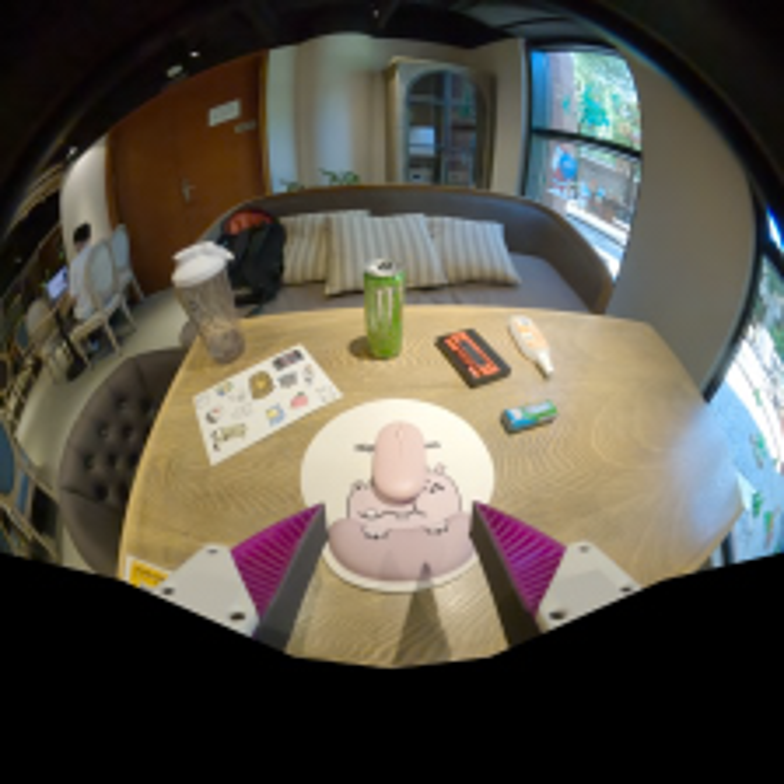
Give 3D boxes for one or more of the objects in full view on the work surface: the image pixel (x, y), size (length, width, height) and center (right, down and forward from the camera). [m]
round mouse pad: [418, 547]; [0.245, 0.225, 0.021]; [0.013, 0.100, 0.339] m
small blue green battery: [526, 418]; [0.089, 0.029, 0.022]; [0.190, 0.038, 0.394] m

